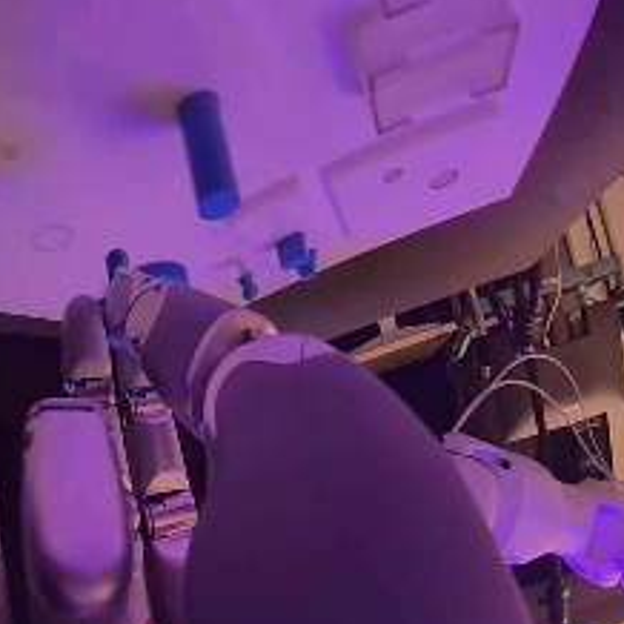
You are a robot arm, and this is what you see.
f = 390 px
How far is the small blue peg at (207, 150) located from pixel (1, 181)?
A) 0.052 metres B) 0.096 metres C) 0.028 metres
B)
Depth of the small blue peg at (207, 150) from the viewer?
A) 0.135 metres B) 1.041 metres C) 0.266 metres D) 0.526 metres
A)
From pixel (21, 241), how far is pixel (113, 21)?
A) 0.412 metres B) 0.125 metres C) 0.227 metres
B)
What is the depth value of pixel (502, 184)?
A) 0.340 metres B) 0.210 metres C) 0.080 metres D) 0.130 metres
A)
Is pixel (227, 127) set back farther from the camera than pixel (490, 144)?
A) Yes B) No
B)
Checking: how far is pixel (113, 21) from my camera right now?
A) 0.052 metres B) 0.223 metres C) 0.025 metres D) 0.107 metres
D)
